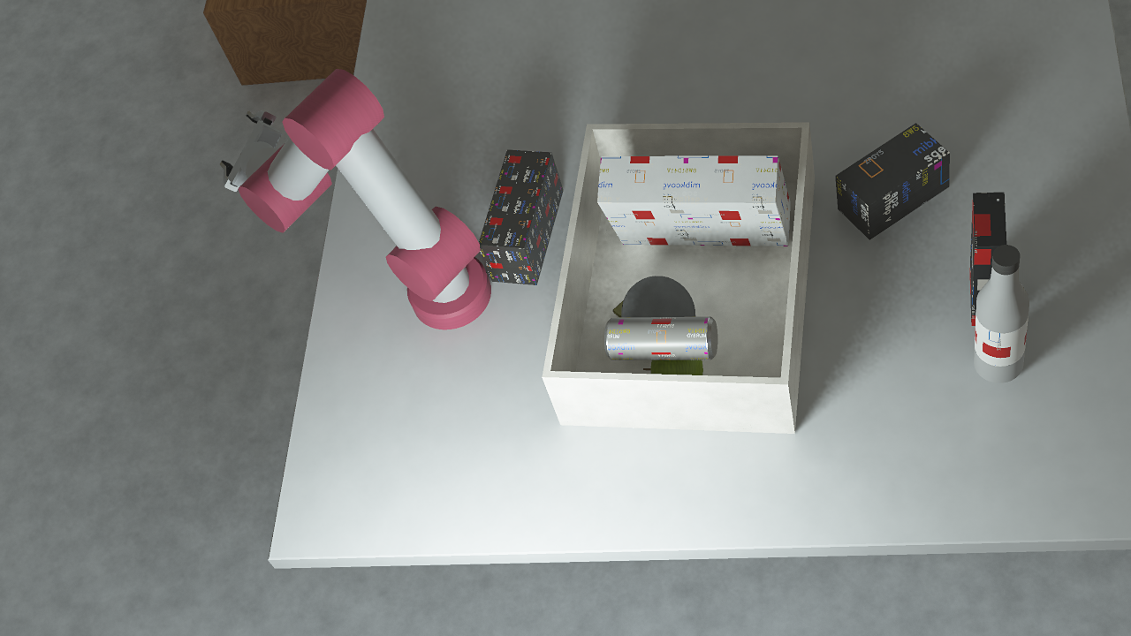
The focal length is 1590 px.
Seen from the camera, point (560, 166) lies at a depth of 2.28 m.
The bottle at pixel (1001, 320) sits 1.84 m from the camera.
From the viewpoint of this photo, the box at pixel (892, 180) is 2.06 m away.
